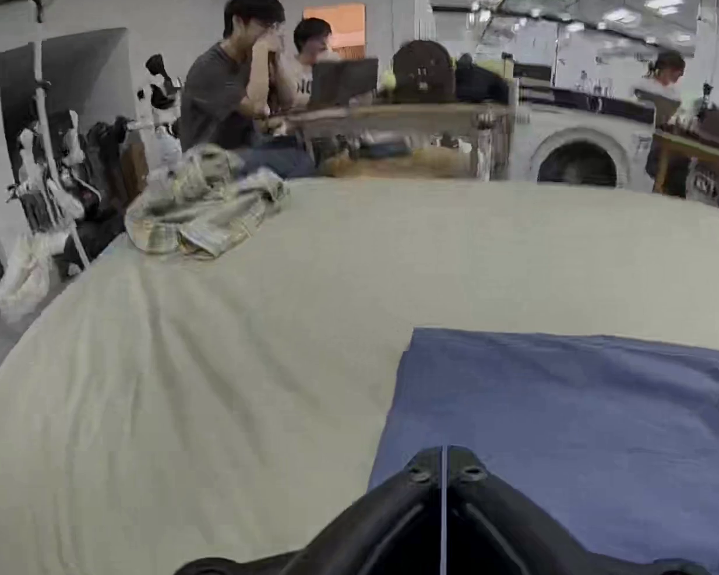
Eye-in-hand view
<question>Say which is more distant from the camera: pixel <256, 214> or pixel <258, 443>.</question>
<answer>pixel <256, 214></answer>
<question>Is pixel <300, 342> further away from the camera than pixel <416, 89>? (Y/N)</question>
<answer>N</answer>
<question>What's the distance from my viewpoint to pixel <281, 38>?</question>
<answer>43.9in</answer>
<question>How far are pixel <258, 443> and pixel <416, 89> from each other?</question>
<answer>45.9in</answer>
<question>What's the depth of pixel <706, 367> in this frame?</question>
<answer>8.0in</answer>
